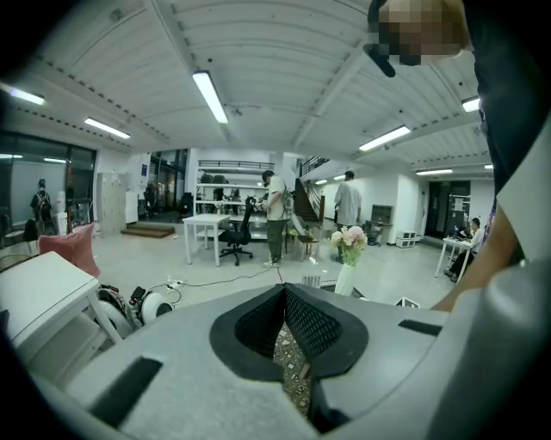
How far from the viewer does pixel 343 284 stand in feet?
1.537

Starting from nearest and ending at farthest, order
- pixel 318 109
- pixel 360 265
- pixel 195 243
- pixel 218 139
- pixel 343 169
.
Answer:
pixel 318 109, pixel 360 265, pixel 195 243, pixel 218 139, pixel 343 169

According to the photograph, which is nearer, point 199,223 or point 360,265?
point 199,223

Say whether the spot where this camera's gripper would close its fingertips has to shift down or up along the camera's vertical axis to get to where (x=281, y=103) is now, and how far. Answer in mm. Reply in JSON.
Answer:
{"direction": "up", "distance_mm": 2138}

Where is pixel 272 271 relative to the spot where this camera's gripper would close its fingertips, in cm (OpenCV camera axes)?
(-11.5, 73.7, 184.3)

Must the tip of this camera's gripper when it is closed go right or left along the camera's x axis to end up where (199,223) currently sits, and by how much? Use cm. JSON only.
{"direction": "left", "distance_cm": 120.2}

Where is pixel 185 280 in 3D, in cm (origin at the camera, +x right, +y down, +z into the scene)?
(-123.6, 79.3, 141.3)

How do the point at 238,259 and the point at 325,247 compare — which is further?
the point at 325,247

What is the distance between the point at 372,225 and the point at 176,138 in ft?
21.871

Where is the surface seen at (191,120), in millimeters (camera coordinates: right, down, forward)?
(-1943, -2221, 2137)

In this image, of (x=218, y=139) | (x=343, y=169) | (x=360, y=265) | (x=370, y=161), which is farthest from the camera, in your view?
(x=343, y=169)

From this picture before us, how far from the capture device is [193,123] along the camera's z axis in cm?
225.4

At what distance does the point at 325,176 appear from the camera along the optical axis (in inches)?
203.57

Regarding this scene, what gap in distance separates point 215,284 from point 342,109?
341.9cm

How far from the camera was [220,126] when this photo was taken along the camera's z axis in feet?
7.836

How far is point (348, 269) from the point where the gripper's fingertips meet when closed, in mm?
468

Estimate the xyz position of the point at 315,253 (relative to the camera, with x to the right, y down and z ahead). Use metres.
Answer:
(0.798, 0.719, 2.776)

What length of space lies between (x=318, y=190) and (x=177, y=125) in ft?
18.965

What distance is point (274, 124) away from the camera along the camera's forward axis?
8.368 ft

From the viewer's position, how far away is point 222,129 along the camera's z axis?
2.528 m

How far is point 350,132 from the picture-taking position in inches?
96.99

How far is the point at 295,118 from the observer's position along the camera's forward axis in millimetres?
2267

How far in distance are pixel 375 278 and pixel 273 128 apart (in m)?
3.741

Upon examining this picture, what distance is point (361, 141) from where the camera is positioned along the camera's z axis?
274.1 centimetres

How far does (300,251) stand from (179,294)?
2.353m

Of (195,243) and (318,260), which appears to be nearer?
(318,260)

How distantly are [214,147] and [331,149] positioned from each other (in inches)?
137.72
